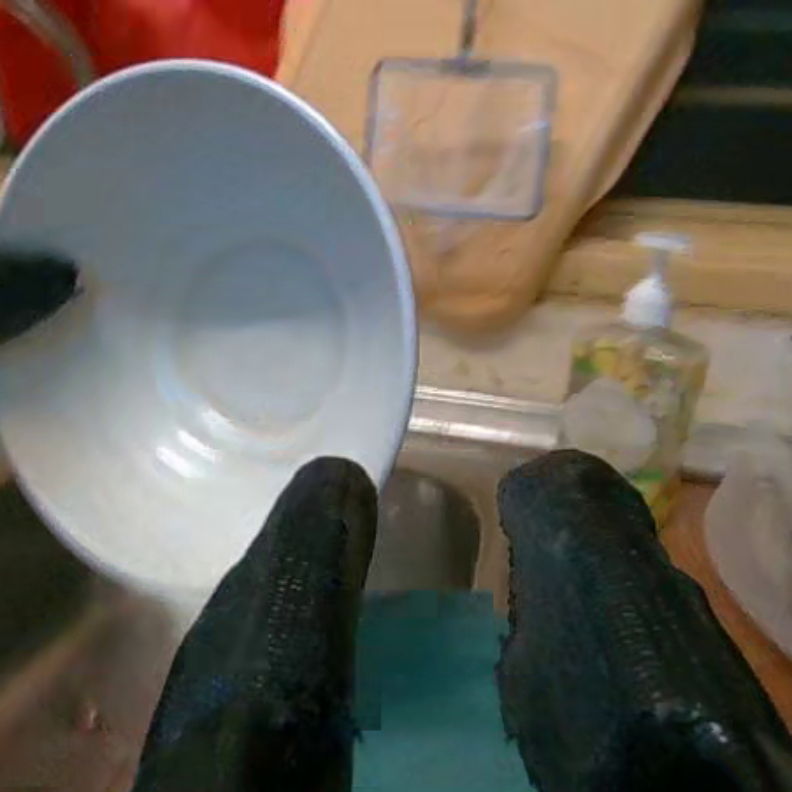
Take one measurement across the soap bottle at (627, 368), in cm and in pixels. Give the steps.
Real size ~ 8.0 cm
Edge pixels: (573, 353), (701, 389)
Apparent size = sqrt((701 - 573)**2 + (389 - 353)**2) = 133 px
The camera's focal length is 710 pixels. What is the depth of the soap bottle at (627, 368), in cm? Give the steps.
Depth = focal length * real size / apparent size = 710 * 8.0 / 133 = 42.7 cm
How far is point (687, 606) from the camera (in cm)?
6.4
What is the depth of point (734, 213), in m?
0.56
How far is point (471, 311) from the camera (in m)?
0.56
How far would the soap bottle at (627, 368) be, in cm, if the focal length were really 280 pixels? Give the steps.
Depth = focal length * real size / apparent size = 280 * 8.0 / 133 = 16.8 cm
